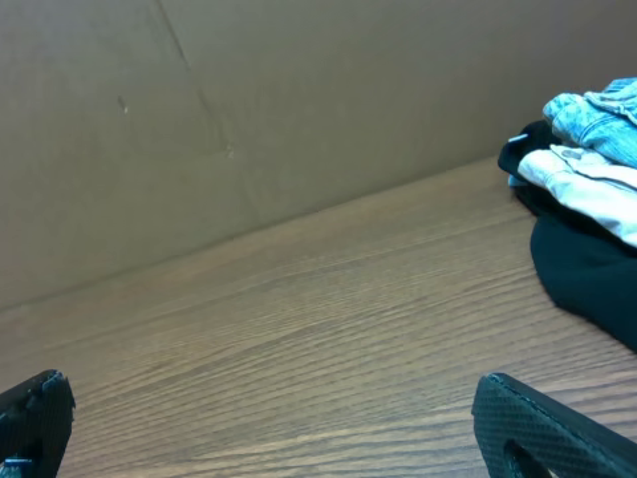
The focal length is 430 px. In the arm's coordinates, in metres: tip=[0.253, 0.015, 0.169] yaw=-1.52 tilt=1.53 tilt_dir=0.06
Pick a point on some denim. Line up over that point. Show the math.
Denim: pixel (635, 121)
Where the gripper would land: below the image
Offset right in the image ≈ 0.283 m
Offset up in the image ≈ 0.295 m
Image right, in the arm's axes = (cos(yaw), sin(yaw)) = (cos(-1.52), sin(-1.52)) = (0.051, -0.999)
Image up, in the arm's axes = (-sin(yaw), cos(yaw)) = (0.999, 0.051)
Move = offset right * image right + offset up * image up = 0.283 * (0.051, -0.999) + 0.295 * (0.999, 0.051) = (0.309, -0.268) m
Target = tip + move = (0.253, 0.015) + (0.309, -0.268) = (0.562, -0.253) m
Length of the move = sqrt(0.309^2 + (-0.268)^2) = 0.409 m
Lined up before moving (within 0.02 m)? 0.409 >= 0.02, so no
